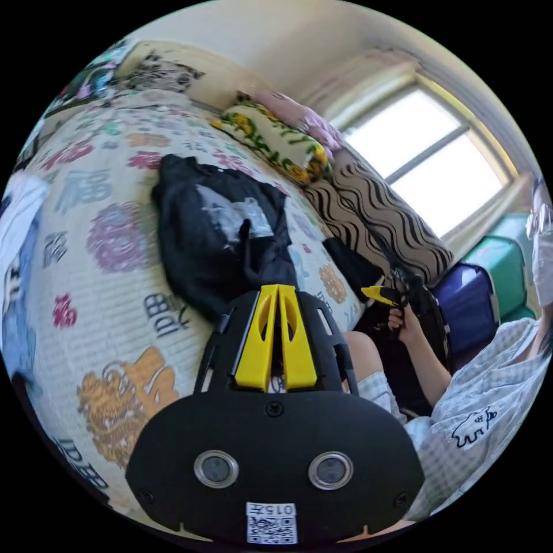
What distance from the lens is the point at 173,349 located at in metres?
0.194

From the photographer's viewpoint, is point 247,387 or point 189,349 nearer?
point 247,387

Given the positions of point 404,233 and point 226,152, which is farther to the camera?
point 404,233

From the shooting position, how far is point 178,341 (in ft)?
0.670

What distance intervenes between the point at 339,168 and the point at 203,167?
3.609ft

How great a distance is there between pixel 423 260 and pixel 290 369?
1155 mm

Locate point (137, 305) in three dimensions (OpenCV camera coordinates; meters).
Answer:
(-0.208, 0.033, 0.184)

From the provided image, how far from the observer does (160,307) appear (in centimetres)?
20.6

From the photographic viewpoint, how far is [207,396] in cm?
4.8

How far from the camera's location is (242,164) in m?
0.650

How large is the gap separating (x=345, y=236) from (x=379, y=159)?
3.520ft

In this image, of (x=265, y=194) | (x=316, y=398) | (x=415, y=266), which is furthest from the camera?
(x=415, y=266)

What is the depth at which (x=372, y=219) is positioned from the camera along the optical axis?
3.061 ft

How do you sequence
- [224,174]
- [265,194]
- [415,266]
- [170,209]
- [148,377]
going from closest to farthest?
[148,377]
[170,209]
[224,174]
[265,194]
[415,266]

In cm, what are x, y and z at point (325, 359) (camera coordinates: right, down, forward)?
(2.2, 3.5, 6.8)

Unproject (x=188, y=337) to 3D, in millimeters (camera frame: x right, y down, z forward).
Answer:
(-138, 84, 215)

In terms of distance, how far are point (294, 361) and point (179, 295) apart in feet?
0.776

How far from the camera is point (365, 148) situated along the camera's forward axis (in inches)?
46.63

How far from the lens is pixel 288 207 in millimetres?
721

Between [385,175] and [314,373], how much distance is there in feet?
6.022

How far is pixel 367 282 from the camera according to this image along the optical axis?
824mm

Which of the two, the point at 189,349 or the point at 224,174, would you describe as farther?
the point at 224,174

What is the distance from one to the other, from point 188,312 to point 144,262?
11.3cm
